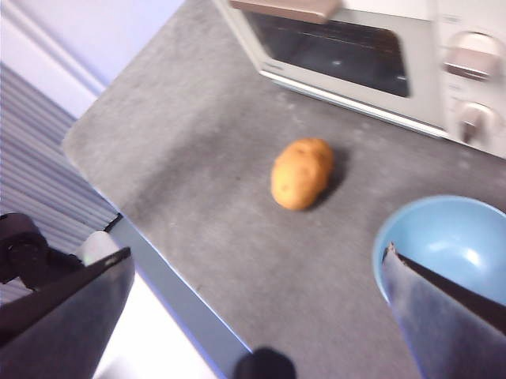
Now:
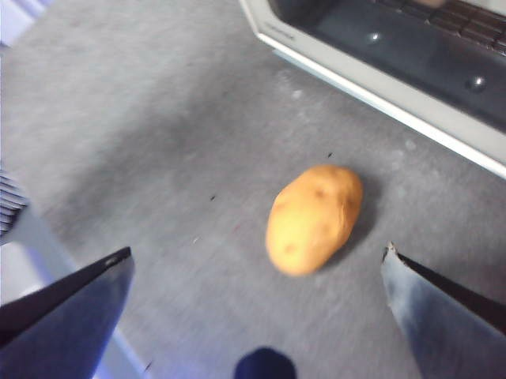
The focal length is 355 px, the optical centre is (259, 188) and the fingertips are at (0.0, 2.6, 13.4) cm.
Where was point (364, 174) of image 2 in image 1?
[337, 148]
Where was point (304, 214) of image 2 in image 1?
[292, 164]
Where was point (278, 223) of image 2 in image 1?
[277, 174]
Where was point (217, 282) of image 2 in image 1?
[242, 229]
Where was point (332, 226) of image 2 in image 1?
[310, 169]
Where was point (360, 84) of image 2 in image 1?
[331, 91]
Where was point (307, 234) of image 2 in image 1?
[295, 176]
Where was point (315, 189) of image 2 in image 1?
[298, 149]
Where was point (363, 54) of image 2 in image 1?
[328, 71]
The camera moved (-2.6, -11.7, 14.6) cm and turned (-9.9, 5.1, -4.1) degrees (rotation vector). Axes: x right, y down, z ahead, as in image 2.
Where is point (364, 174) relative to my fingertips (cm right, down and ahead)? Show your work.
Same point in image 1: (337, 148)
Lens distortion: small
Corrected for the turn = (337, 148) rotated by (9.9, -5.1, 4.1) degrees = (311, 90)
Shift in y = 90 - 174 = -84 px
Pixels from centre = 90 - 188 = -98 px
Depth = (focal length · move down - pixels from centre · move ahead) / shift = (355 · (-11.7) - (-98) · 14.6) / (-84) = (-4153.5 - (-1430.8)) / (-84) = -2722.7 / (-84) = 32.4 cm
Right of the camera = (x - centre x) · depth / focal length = (364 - 259) · 32.4 / 355 = 9.6 cm
Down from the camera = (y - centre y) · depth / focal length = (174 - 188) · 32.4 / 355 = -1.3 cm
Offset = (right, down, depth) - fingertips = (9.6, -1.3, 32.4) - (0.0, 2.6, 13.4) = (9.6, -3.9, 19.0) cm
Would closing now pinch that exact spot? no
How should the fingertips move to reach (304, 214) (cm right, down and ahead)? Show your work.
Same point in image 1: (292, 164)
Lens distortion: small
Corrected for the turn = (292, 164) rotated by (9.9, -5.1, 4.1) degrees = (265, 103)
Shift in y = 103 - 214 = -111 px
Pixels from centre = 103 - 188 = -85 px
Depth = (focal length · move down - pixels from centre · move ahead) / shift = (355 · (-11.7) - (-85) · 14.6) / (-111) = (-4153.5 - (-1241)) / (-111) = -2912.5 / (-111) = 26.2 cm
Right of the camera = (x - centre x) · depth / focal length = (304 - 259) · 26.2 / 355 = 3.3 cm
Down from the camera = (y - centre y) · depth / focal length = (214 - 188) · 26.2 / 355 = 1.9 cm
Offset = (right, down, depth) - fingertips = (3.3, 1.9, 26.2) - (0.0, 2.6, 13.4) = (3.3, -0.7, 12.8) cm
Would closing now pinch that exact spot? no
